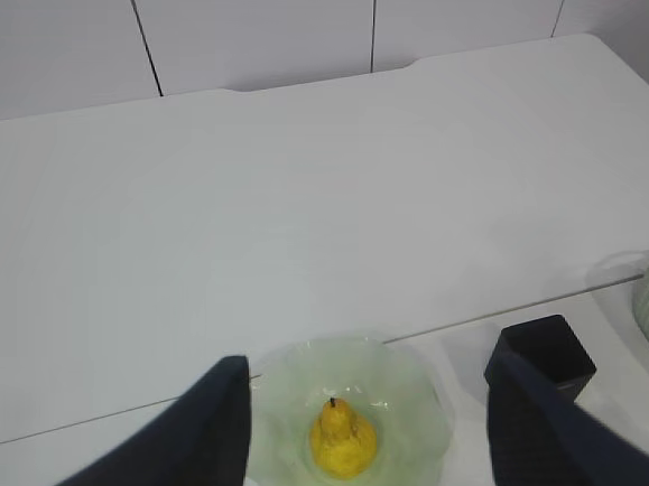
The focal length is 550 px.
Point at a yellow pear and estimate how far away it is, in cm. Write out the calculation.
Pixel: (342, 438)
Opposite edges: (316, 420), (368, 465)
Size in pixels = √((368 - 316)² + (465 - 420)²) = 69 px
Physical size ≈ 6.9 cm
Distance from the camera = focal length · physical size / size in pixels = 550 · 6.9 / 69 = 55.0 cm
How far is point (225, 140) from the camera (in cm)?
94.7
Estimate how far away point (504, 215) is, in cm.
85.1
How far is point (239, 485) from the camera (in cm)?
11.3
